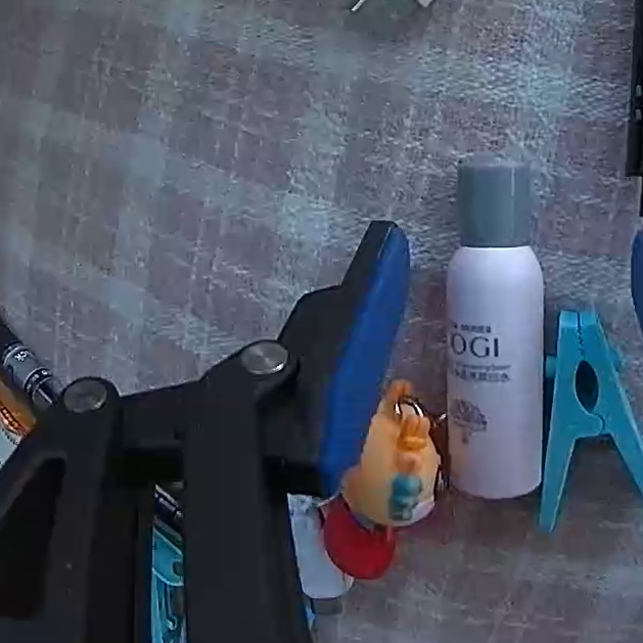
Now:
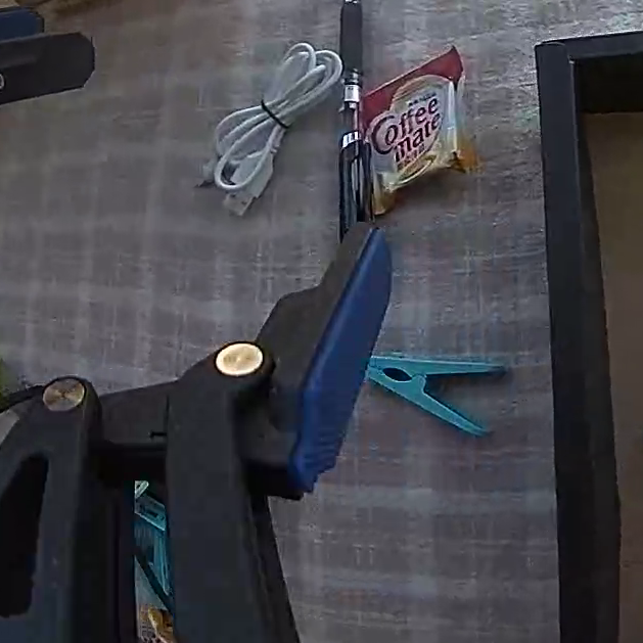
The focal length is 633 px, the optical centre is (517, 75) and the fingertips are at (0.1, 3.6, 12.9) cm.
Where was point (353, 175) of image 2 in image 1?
out of view
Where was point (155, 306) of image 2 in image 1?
[169, 178]
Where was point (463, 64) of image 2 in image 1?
out of view
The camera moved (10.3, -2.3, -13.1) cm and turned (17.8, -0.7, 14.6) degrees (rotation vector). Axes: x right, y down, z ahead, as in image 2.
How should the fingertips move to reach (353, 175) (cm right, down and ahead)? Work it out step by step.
In image 1: out of view, so can't triangulate
Depth ≈ 26.2 cm
Right of the camera ≈ -7.0 cm
Down from the camera ≈ 4.3 cm
Offset = (right, down, depth) - fingertips = (-7.0, 4.3, 26.2) - (0.1, 3.6, 12.9) = (-7.1, 0.7, 13.3) cm
Between the fingers? no
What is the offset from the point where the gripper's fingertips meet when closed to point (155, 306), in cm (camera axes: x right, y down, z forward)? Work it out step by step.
In image 1: (169, 178)
Lens distortion: too large to triangulate
Depth ≈ 25.8 cm
Right of the camera ≈ -17.7 cm
Down from the camera ≈ 11.3 cm
Offset = (right, down, depth) - fingertips = (-17.7, 11.3, 25.8) - (0.1, 3.6, 12.9) = (-17.8, 7.7, 12.9) cm
Between the fingers? no
